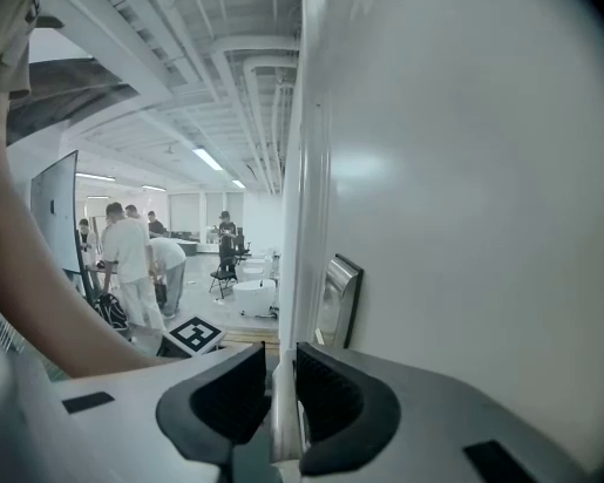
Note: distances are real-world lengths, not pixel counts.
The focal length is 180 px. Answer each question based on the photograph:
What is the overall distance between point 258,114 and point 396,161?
1883 millimetres

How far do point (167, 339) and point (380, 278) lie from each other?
0.26 meters

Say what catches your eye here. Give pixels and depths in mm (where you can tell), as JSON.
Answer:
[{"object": "pale door handle", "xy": [283, 422]}, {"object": "hall", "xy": [140, 264]}, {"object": "plate", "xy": [339, 301], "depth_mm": 172}]

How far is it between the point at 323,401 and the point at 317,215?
0.26m

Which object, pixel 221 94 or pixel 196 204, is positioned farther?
pixel 196 204

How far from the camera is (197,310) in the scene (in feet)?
8.11

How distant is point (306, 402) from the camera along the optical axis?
0.08m

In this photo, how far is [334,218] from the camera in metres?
0.24

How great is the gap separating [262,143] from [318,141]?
2.29 meters

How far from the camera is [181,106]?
4.034ft

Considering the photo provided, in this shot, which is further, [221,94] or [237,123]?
[237,123]

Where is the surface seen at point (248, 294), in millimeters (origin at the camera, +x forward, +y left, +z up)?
(2495, 803, -805)

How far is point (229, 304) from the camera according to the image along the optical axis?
282.1cm

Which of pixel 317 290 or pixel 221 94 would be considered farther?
pixel 221 94

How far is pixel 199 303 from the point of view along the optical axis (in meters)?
2.70

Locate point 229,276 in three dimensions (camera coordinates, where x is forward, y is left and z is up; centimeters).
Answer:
(333.1, 146.5, -69.8)

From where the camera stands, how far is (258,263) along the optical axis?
3904 mm

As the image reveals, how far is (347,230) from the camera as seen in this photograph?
0.19m
